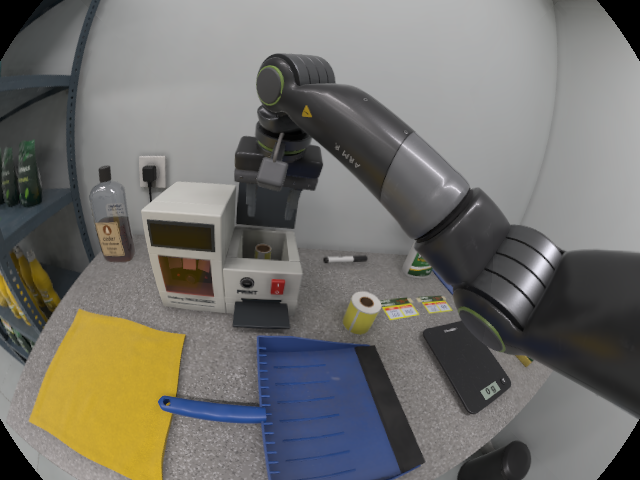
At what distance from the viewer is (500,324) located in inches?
4.23

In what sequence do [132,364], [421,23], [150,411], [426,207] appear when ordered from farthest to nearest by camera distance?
[421,23], [132,364], [150,411], [426,207]

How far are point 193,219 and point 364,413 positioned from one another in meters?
0.372

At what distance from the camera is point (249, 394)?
25.1 centimetres

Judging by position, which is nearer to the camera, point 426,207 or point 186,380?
point 426,207

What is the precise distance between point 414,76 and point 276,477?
839mm

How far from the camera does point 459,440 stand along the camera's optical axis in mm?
199

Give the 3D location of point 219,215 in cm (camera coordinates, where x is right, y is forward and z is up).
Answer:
(-13.7, 27.8, 3.3)

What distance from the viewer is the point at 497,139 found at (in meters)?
0.578

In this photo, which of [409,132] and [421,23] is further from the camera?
[421,23]

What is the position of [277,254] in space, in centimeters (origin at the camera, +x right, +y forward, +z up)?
(-9.5, 48.9, -3.3)

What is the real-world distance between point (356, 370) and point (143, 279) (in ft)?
1.546

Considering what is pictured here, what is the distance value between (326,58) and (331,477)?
756mm

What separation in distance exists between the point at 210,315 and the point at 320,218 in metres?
0.379

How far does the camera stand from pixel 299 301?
1.470 feet

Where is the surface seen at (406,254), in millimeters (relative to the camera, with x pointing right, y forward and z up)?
(309, 747, -52)

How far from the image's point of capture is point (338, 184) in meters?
0.568

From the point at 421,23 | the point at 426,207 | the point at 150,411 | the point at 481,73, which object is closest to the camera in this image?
the point at 426,207

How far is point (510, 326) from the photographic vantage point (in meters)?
0.100

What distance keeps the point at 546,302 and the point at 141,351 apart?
1.568ft

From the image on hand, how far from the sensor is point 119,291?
1.049 ft

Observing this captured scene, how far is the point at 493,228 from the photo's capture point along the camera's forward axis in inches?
5.18
